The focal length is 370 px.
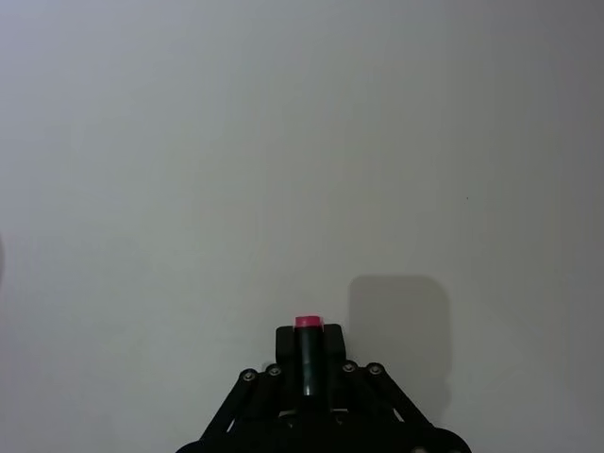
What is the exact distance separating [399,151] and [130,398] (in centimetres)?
19.5

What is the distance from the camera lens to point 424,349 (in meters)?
0.19

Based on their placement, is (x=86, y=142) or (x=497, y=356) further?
(x=86, y=142)

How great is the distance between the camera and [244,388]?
139 mm

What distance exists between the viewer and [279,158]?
0.715 ft

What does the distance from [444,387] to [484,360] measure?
0.03 meters

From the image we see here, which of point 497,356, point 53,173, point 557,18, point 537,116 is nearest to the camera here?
point 497,356

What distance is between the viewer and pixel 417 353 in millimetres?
187

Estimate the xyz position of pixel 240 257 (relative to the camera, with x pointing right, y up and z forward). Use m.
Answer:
(-0.032, -0.016, 0.199)

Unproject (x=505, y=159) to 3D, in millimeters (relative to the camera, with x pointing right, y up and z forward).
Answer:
(123, 40, 221)

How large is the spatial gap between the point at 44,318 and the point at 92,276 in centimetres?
2.9

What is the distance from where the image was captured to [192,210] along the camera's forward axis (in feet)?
0.68

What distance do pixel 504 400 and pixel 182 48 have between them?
275mm

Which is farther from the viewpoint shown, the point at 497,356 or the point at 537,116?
the point at 537,116

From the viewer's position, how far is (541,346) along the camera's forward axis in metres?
0.19

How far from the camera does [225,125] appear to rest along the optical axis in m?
0.22

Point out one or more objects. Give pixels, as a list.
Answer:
- dark pen (307,324)

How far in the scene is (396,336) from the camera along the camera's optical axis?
190 millimetres
